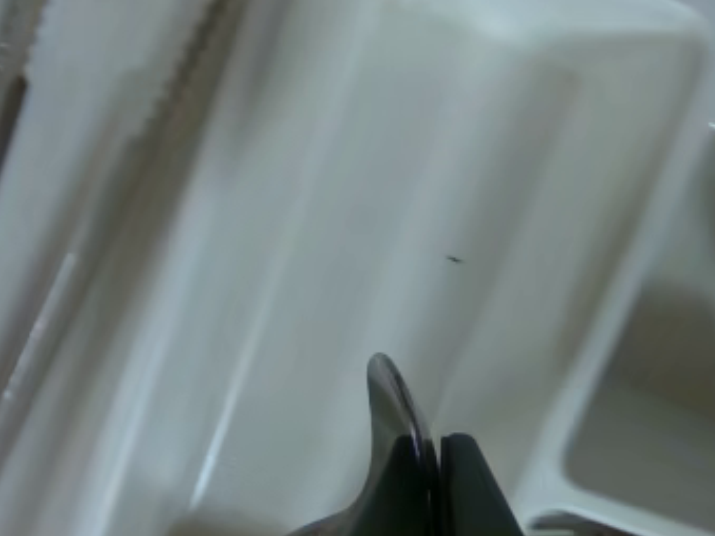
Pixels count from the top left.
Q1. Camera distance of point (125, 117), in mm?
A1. 180 mm

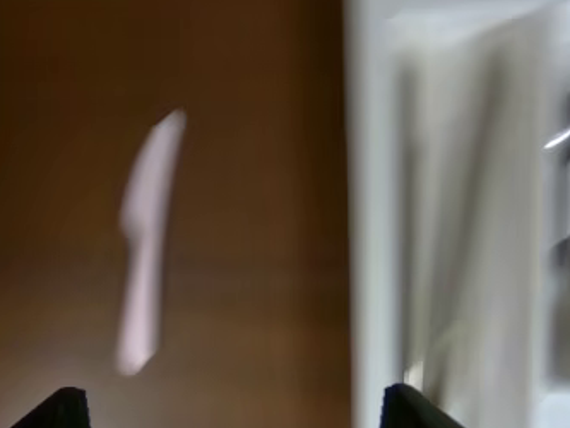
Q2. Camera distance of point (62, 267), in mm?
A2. 376 mm

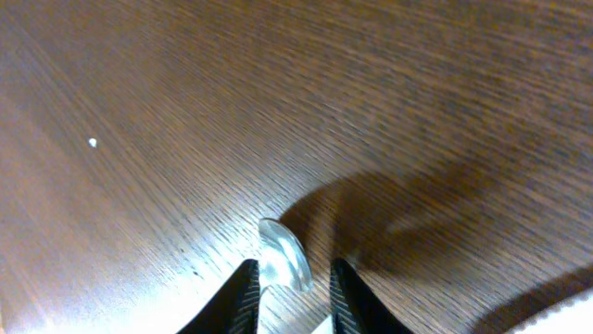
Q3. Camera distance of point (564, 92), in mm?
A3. 64 mm

